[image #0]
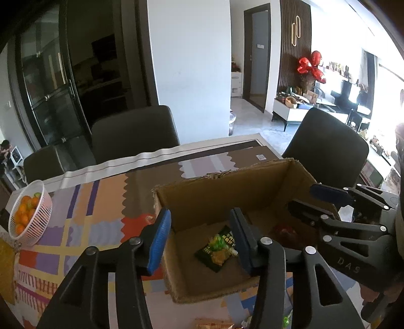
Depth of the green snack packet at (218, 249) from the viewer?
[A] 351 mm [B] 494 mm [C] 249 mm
C
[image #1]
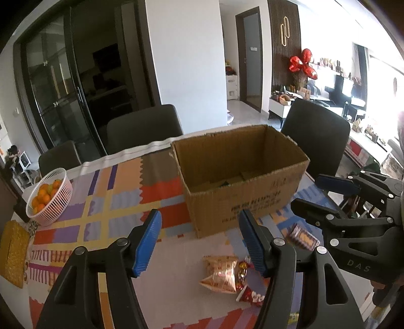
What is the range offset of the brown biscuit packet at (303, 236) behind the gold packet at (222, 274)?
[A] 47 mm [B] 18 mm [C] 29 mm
A
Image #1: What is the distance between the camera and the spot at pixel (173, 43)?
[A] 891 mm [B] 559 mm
A
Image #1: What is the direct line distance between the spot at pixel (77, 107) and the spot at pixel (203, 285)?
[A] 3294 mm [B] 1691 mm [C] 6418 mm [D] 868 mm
B
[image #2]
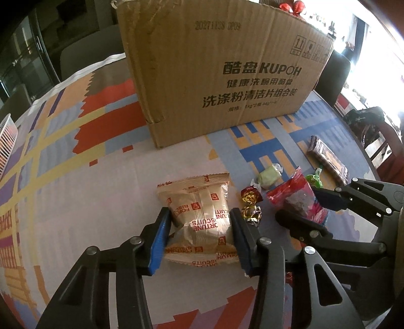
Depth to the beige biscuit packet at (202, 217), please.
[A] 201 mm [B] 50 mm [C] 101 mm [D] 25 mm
C
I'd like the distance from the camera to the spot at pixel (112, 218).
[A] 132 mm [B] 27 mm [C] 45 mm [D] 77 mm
A
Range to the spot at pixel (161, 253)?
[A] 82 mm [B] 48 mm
A
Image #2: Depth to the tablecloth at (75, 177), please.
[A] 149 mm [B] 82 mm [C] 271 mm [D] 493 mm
A
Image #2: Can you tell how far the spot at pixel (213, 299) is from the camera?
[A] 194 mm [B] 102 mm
B
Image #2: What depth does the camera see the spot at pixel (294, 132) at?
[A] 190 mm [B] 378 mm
A
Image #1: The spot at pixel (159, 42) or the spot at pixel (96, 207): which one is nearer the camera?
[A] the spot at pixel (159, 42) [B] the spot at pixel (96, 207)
B
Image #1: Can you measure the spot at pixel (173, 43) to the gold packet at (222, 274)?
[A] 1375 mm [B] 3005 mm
A
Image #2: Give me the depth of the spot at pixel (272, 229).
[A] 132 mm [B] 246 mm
A
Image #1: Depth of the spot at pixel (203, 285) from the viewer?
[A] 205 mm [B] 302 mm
A
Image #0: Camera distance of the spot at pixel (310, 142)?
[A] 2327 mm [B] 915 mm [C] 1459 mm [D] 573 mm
D
